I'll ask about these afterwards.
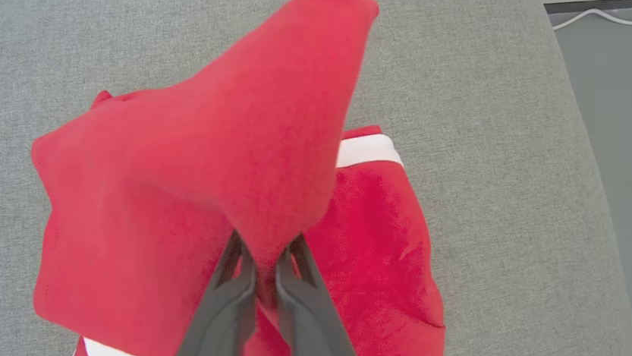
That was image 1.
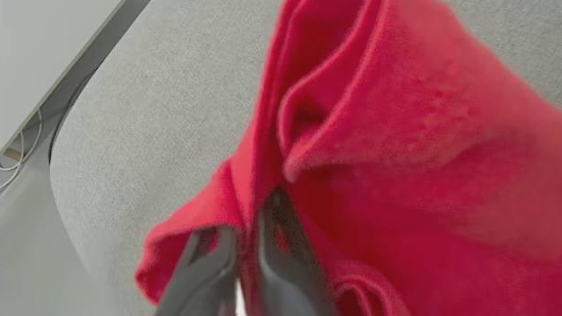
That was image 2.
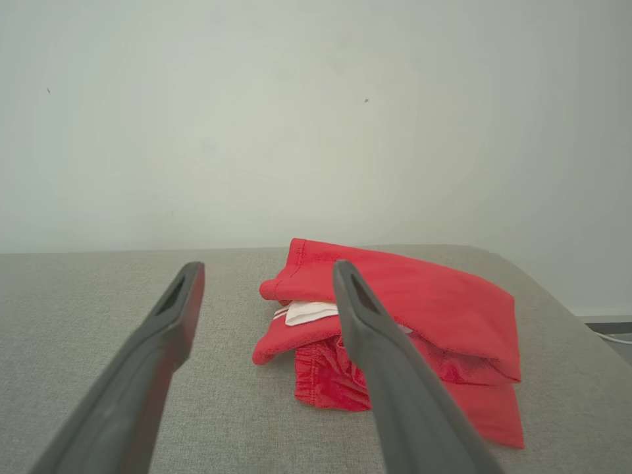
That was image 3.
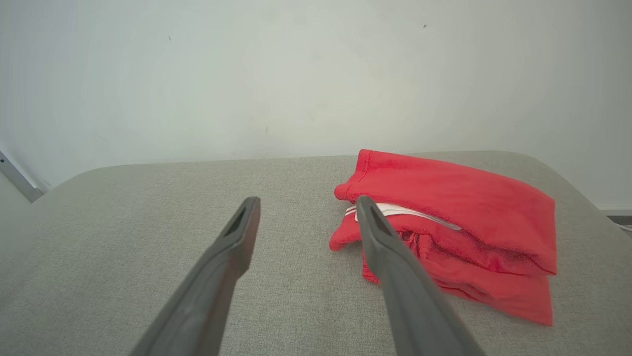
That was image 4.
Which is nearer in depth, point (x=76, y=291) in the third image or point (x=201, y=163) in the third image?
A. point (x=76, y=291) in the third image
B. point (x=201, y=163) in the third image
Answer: A.
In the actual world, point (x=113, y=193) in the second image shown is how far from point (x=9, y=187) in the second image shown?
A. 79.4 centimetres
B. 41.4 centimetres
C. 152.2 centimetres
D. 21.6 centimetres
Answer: A.
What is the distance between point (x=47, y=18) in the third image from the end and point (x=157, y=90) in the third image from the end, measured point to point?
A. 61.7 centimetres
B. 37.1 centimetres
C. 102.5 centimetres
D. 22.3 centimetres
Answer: A.
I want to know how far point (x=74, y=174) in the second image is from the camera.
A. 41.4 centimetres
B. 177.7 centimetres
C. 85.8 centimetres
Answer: A.
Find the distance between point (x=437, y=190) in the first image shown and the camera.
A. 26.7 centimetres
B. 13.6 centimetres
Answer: A.
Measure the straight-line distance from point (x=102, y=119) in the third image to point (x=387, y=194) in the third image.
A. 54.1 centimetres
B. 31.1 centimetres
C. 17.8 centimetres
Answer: A.
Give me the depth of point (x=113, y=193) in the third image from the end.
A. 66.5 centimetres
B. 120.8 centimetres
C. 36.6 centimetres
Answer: C.
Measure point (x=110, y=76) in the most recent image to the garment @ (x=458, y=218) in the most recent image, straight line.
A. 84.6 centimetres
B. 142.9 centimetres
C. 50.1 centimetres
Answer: A.
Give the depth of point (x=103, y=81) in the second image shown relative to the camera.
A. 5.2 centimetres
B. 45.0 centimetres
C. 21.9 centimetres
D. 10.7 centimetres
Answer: B.
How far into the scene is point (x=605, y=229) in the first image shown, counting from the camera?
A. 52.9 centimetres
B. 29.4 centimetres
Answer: B.
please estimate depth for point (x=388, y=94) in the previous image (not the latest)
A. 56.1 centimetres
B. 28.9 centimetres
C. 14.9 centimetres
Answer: A.
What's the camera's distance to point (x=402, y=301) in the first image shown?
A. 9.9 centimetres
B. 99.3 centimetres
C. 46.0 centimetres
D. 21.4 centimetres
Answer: D.
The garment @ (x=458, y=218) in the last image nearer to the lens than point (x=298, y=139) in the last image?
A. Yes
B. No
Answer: A.
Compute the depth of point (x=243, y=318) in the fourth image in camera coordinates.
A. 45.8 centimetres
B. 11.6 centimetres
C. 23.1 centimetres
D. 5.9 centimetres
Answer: C.
